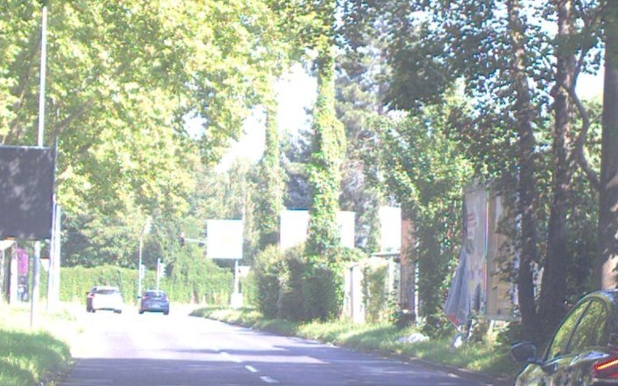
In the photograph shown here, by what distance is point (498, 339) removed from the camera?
171ft

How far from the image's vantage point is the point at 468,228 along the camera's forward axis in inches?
2346

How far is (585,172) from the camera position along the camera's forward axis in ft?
142

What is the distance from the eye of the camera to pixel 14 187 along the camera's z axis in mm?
63608

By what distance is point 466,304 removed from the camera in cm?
6011

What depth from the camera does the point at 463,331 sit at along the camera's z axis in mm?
58900

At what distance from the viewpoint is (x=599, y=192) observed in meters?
42.9

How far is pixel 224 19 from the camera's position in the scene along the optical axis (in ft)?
190
